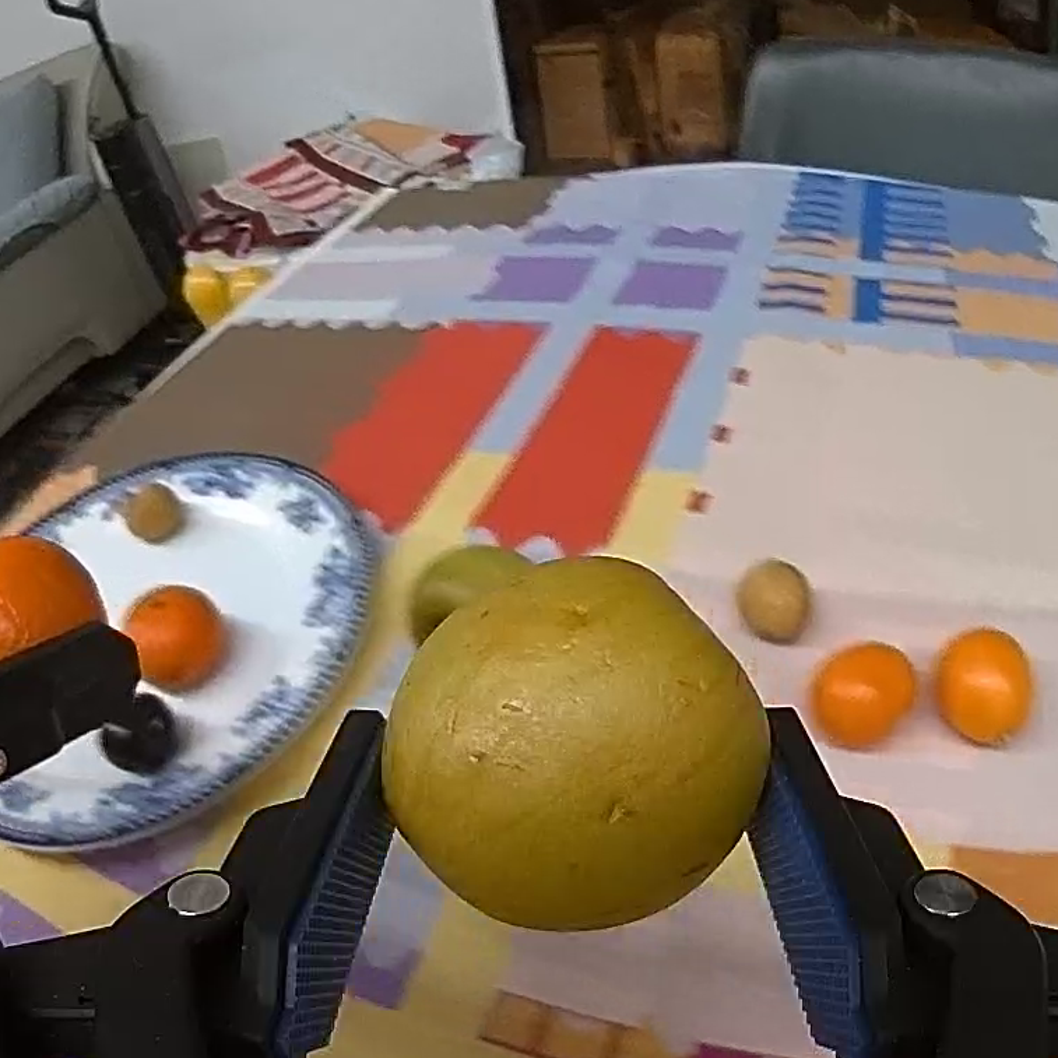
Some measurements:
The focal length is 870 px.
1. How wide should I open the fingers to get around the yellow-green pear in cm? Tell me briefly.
I'd estimate 4.5 centimetres.
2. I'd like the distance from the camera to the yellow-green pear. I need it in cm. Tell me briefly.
Roughly 9.0 centimetres from the viewpoint.
